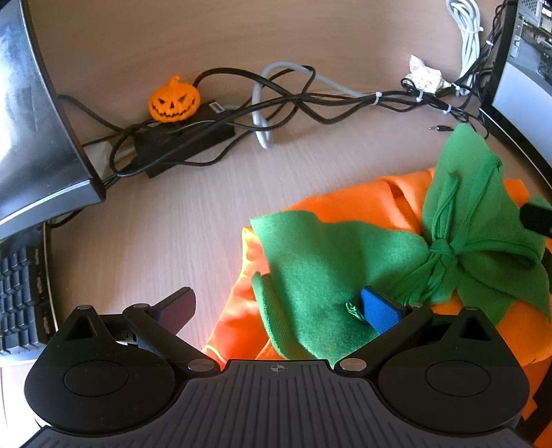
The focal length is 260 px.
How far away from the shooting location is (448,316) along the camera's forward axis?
82 mm

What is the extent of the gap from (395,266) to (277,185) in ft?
0.42

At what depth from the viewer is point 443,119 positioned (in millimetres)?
276

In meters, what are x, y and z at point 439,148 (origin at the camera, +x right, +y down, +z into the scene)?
(0.190, -0.095, 0.246)

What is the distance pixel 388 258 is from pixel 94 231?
0.874ft

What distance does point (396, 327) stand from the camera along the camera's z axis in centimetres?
7.8

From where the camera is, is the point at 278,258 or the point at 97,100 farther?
the point at 97,100

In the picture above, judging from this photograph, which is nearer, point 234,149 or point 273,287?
point 273,287

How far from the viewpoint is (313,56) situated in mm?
258

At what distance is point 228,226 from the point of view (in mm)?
210

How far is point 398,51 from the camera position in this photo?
0.845ft

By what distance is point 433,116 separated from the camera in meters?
0.28

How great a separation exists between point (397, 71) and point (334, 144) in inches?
6.91

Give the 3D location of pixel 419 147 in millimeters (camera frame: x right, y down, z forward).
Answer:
(160, -92, 248)

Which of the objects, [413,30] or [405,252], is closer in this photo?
[405,252]

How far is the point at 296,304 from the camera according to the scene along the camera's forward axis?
0.13 m

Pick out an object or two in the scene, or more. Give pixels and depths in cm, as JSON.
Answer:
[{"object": "green leaf collar", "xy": [328, 255], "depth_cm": 14.1}, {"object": "knotted drawstring", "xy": [442, 250], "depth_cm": 13.5}]

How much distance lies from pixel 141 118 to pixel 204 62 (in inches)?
4.11
